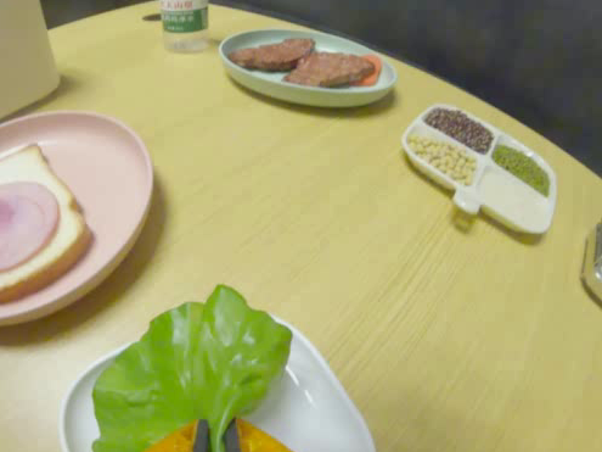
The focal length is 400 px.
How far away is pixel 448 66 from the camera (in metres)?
0.582

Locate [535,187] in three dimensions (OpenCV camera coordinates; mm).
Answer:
(238, -51, 350)

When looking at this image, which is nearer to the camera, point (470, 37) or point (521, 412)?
point (521, 412)

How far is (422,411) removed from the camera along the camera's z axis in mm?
206

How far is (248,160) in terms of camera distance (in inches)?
13.06

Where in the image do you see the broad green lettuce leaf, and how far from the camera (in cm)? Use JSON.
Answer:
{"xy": [189, 381], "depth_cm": 13.6}

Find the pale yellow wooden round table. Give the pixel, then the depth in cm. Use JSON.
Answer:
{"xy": [310, 229], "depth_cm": 28.9}

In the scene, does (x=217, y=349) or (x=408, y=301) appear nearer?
(x=217, y=349)

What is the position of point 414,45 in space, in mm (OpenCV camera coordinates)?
(205, -350, 595)

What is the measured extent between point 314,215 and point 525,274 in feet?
0.611

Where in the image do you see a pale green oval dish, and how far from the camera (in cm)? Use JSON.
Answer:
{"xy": [308, 93], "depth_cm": 36.6}

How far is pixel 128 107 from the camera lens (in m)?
0.364

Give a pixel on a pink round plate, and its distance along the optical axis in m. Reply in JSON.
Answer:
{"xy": [103, 162], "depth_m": 0.282}

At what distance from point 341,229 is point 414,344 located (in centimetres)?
10.8

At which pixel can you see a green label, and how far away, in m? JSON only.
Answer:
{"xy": [184, 22], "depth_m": 0.418}

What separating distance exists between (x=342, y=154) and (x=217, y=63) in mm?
229

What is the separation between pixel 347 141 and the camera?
370mm

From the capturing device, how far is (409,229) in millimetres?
304

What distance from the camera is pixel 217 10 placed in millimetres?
641

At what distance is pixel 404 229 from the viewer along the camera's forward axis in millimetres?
303

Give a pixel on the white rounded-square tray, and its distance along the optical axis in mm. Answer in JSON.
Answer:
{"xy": [328, 417], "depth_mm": 188}

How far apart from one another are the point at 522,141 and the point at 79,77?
0.553 meters

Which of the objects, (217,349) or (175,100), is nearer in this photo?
(217,349)
